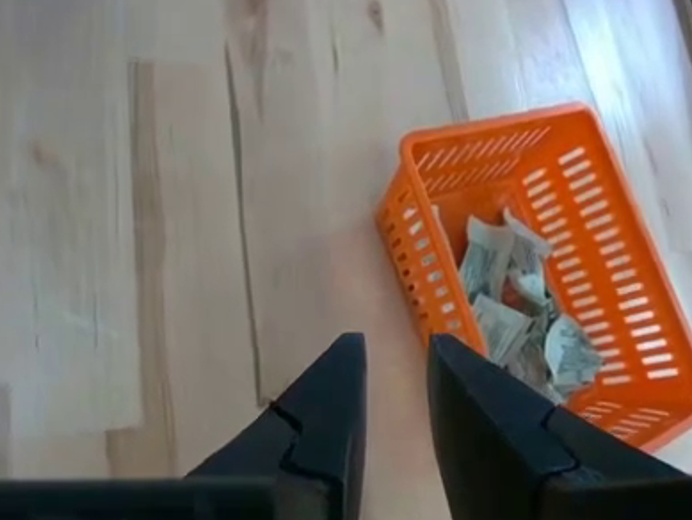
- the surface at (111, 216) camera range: 9.2 in.
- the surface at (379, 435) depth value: 9.8 in.
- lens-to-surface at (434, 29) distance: 12.8 in.
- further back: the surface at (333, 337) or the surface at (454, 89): The surface at (454, 89).
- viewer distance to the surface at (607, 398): 11.2 in.
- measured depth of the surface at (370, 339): 10.3 in.
